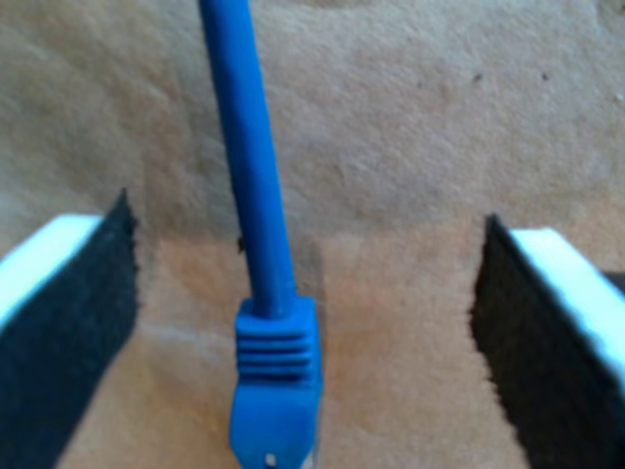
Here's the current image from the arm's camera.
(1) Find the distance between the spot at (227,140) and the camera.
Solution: 8.3 cm
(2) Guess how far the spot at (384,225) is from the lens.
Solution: 10.4 cm
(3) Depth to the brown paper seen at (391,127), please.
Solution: 9.8 cm
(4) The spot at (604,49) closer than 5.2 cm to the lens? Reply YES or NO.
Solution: NO
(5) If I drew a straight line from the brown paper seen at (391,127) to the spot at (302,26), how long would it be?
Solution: 2.1 cm
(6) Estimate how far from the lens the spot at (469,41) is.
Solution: 9.4 cm
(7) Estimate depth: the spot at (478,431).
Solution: 11.9 cm
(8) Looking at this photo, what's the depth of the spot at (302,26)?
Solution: 9.2 cm
